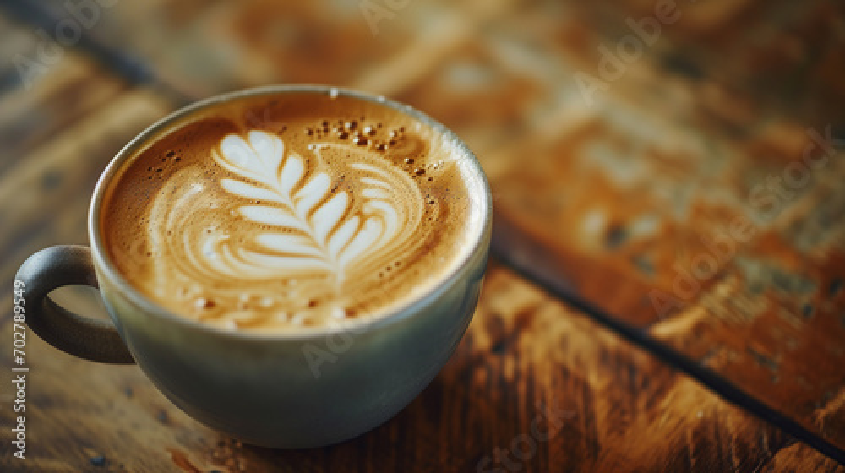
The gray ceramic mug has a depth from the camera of 30.2cm.
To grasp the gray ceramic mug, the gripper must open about 11.2cm.
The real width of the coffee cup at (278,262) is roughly 9.8cm.
